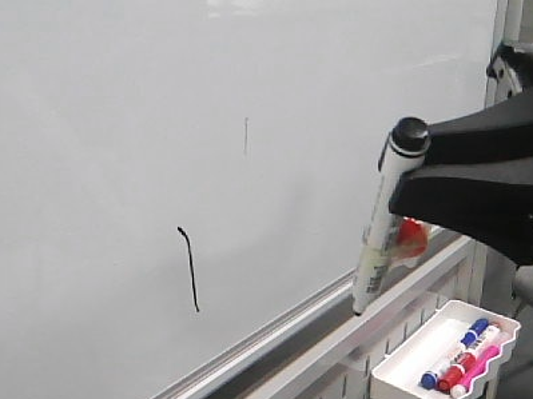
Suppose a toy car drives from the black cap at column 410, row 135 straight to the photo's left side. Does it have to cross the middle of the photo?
Yes.
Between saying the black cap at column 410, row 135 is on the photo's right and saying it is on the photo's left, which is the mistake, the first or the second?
The second.
